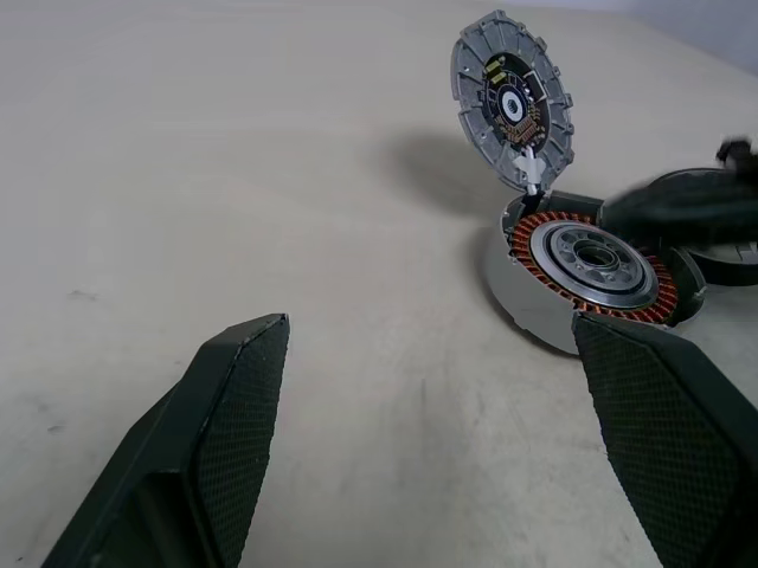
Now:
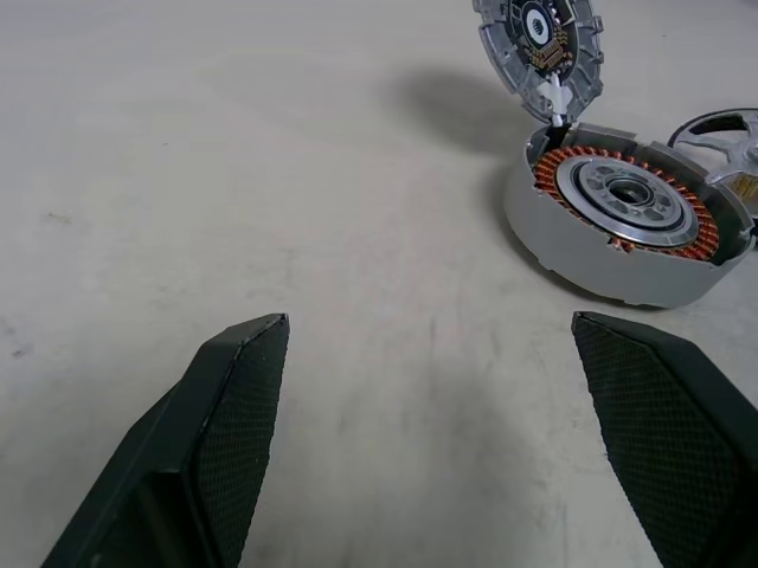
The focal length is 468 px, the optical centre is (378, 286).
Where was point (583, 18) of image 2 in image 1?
[554, 95]
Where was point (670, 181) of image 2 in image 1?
[634, 244]
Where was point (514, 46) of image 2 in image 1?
[490, 127]
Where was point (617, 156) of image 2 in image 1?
[587, 221]
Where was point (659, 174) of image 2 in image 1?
[623, 237]
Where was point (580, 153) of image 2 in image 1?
[554, 218]
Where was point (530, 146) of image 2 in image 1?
[506, 214]
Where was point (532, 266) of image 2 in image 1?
[510, 326]
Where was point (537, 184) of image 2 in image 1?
[512, 250]
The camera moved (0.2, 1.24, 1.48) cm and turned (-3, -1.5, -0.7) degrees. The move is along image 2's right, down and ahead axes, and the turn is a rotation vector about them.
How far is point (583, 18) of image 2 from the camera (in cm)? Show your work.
In image 1: (554, 95)
Lens distortion: small
With the camera's turn undone = (554, 95) rotated by (3, 1.5, 0.7) degrees = (575, 66)
Parallax in y = 66 − 18 = 48 px
Pixels from centre = 66 − 286 = -220 px
Depth = (focal length × move down − pixels from centre × move ahead) ÷ parallax = (468 × 1.24 − (-220) × 1.48) ÷ 48 = (580.32 − (-325.6)) ÷ 48 = 905.92 ÷ 48 = 18.9 cm
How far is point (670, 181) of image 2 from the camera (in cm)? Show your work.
In image 1: (634, 244)
Lens distortion: small
With the camera's turn undone = (634, 244) rotated by (3, 1.5, 0.7) degrees = (652, 222)
Parallax in y = 222 − 181 = 41 px
Pixels from centre = 222 − 286 = -64 px
Depth = (focal length × move down − pixels from centre × move ahead) ÷ parallax = (468 × 1.24 − (-64) × 1.48) ÷ 41 = (580.32 − (-94.72)) ÷ 41 = 675.04 ÷ 41 = 16.5 cm
